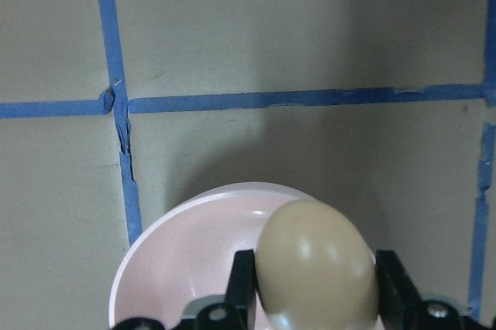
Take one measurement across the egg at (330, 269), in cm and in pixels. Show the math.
Real size ≈ 3.9 cm
Edges: (256, 269), (374, 269)
Size in pixels = 374 − 256 = 118 px
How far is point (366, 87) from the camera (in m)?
0.260
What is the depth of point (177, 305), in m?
0.257
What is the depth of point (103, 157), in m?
0.268
